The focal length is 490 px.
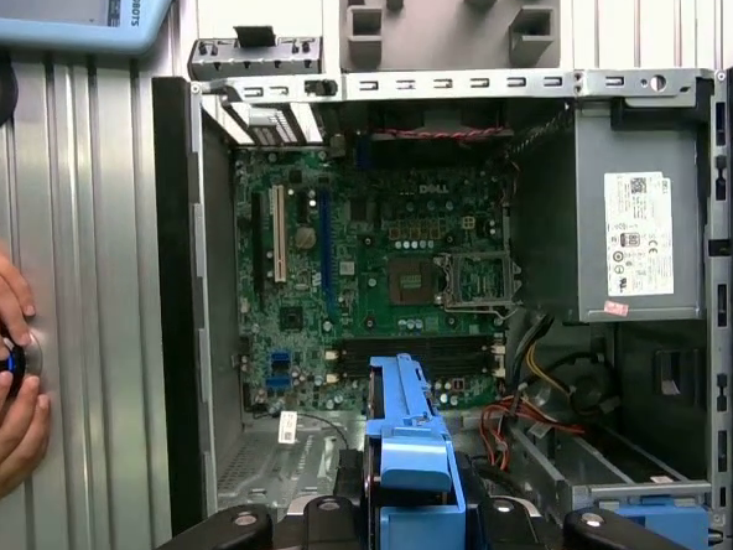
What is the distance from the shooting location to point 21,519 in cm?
47.3

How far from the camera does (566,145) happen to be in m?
0.319

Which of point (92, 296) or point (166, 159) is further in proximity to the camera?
point (92, 296)

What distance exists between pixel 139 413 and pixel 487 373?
1.097 feet

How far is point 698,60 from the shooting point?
463 mm

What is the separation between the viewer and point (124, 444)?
1.552ft

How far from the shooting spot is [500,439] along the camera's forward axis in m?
0.427

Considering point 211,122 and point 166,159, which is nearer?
point 166,159

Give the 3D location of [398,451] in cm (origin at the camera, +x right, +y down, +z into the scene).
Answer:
(0.8, 4.4, 12.1)

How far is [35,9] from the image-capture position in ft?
1.427

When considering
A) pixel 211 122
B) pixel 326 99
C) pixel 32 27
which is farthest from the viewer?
pixel 32 27

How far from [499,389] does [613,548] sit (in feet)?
1.176

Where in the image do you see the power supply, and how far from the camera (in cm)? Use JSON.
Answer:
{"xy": [550, 213], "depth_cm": 35.3}

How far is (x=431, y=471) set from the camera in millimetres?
114

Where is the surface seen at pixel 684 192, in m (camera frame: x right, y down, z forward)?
(0.202, -0.052, 0.304)

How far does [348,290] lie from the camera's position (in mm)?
448

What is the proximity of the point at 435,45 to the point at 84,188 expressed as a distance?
14.07 inches

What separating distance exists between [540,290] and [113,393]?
15.92 inches
